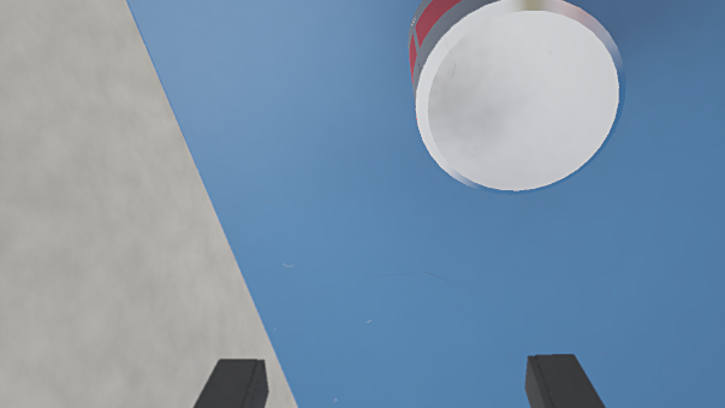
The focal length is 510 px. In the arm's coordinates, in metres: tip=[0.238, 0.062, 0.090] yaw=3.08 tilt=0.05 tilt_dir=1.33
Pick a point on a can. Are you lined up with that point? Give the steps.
Can: pixel (511, 83)
Spot straight below the gripper: (393, 108)
Error right in the image ≈ 0.040 m
Error up in the image ≈ 0.047 m
Image right, in the arm's axes = (cos(yaw), sin(yaw)) = (cos(3.08), sin(3.08)) = (-0.998, 0.062)
Image up, in the arm's axes = (-sin(yaw), cos(yaw)) = (-0.062, -0.998)
Move = error right × image right + error up × image up = 0.040 × (-0.998, 0.062) + 0.047 × (-0.062, -0.998) = (-0.043, -0.044) m
New position = tip + move = (0.238, 0.062) + (-0.043, -0.044) = (0.195, 0.018) m
Length of the move = √((-0.043)² + (-0.044)²) = 0.062 m
Lined up (within 0.02 m)? 0.062 ≥ 0.02, so no
